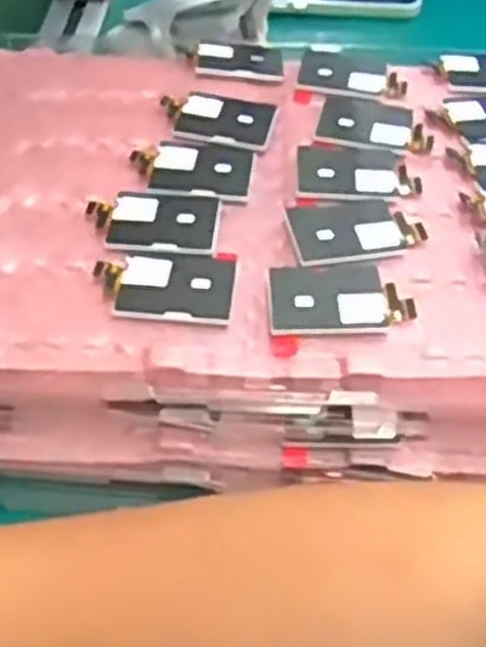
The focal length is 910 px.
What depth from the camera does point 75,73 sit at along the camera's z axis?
0.488m

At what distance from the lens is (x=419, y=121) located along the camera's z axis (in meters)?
0.457

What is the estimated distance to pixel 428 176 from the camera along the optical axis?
0.430 m

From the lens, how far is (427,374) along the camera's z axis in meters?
0.354

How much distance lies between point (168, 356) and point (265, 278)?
0.056 meters

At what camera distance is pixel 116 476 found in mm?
363

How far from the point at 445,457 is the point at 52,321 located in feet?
0.542

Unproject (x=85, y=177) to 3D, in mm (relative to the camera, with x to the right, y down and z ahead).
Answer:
(-73, -68, 424)

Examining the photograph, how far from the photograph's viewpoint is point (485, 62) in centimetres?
50.1

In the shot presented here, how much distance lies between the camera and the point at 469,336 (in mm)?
362

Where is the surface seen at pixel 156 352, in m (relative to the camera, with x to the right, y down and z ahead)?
(-0.033, 0.011, 0.353)

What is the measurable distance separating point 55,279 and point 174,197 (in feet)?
0.222

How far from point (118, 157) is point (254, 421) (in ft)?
0.498

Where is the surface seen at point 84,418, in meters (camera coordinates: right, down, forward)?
(-0.063, 0.037, 0.367)

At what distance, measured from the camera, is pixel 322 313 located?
0.363 metres

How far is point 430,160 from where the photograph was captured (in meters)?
0.438

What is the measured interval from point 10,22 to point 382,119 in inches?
12.68

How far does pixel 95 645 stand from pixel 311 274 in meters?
0.166
